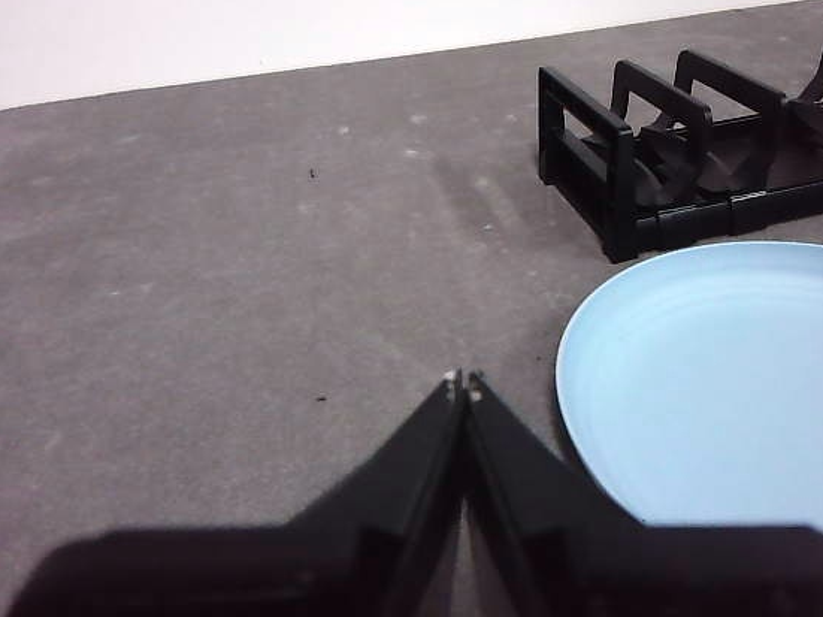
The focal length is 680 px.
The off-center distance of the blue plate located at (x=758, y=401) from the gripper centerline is 0.122 meters right.
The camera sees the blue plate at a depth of 0.282 meters.
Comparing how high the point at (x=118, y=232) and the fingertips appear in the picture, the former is higher.
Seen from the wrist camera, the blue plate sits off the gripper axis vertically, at 0.082 meters down.
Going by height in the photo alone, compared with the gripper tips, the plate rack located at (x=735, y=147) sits higher.
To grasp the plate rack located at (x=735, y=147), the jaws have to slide right.
